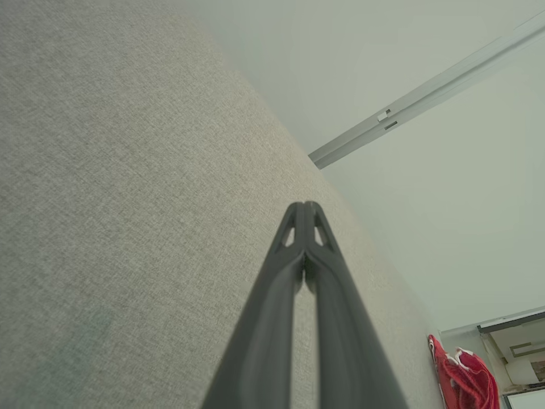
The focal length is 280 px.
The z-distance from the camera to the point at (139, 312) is 0.17 m.
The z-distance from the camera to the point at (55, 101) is 0.18 m.
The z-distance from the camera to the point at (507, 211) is 0.78 m.
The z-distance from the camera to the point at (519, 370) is 3.28 m.
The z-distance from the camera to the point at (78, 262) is 0.15 m.
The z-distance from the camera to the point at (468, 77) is 0.60 m.
